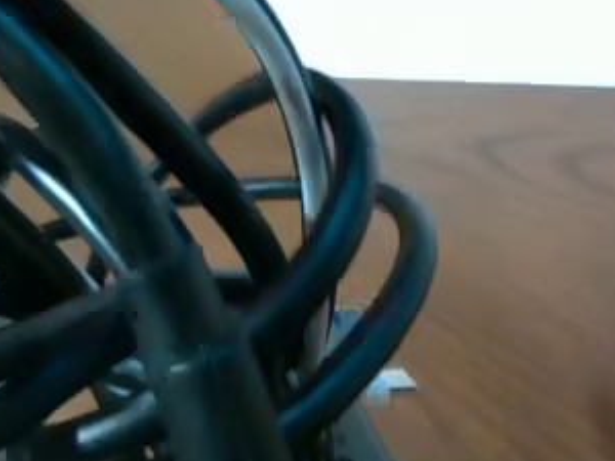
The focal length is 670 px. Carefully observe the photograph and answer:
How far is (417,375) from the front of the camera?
446 millimetres

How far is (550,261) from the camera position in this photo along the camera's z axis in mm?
469

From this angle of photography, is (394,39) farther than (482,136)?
Yes

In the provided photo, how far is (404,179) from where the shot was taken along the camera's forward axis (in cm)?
63.6

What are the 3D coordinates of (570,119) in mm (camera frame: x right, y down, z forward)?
(226, -96, 582)

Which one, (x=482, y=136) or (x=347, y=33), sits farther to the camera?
(x=347, y=33)

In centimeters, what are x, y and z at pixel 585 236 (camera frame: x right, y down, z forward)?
(19.0, 0.3, 47.2)

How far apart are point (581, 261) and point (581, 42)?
0.23 meters

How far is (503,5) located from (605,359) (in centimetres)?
36.3

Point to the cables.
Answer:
[126,230]

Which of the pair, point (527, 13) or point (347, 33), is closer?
point (527, 13)

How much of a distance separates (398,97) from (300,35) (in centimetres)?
22.0

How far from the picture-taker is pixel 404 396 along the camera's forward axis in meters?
0.44

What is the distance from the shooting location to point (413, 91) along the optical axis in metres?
0.77

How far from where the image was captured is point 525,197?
0.53 meters

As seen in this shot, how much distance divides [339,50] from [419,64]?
13.9 centimetres

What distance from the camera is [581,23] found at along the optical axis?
571mm

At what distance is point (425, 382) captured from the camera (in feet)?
1.44
